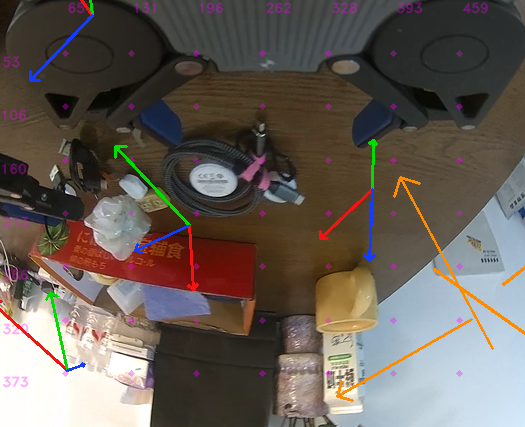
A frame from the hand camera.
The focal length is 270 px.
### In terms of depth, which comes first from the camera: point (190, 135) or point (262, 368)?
point (190, 135)

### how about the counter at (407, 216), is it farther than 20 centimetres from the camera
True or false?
true

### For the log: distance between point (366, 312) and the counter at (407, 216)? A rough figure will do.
15 centimetres

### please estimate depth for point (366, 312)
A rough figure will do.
33 centimetres

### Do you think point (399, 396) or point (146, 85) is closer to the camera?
point (146, 85)

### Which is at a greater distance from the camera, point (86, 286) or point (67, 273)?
point (86, 286)

